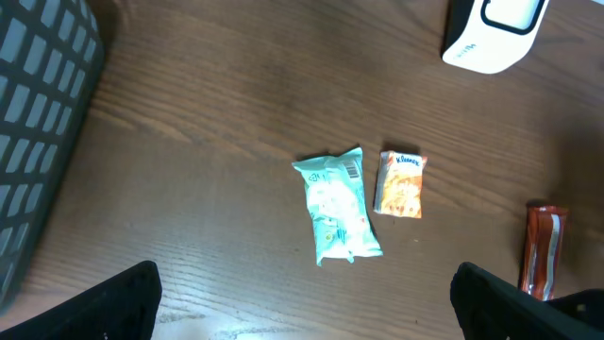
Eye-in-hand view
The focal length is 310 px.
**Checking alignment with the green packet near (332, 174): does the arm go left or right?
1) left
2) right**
2

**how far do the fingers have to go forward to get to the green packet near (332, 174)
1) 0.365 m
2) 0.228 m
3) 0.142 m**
2

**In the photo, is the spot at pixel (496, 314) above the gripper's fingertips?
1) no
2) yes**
1

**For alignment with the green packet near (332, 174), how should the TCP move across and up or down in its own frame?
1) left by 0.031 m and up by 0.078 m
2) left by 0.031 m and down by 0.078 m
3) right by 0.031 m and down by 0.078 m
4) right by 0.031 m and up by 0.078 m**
3

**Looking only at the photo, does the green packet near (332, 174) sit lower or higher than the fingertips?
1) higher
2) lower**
1

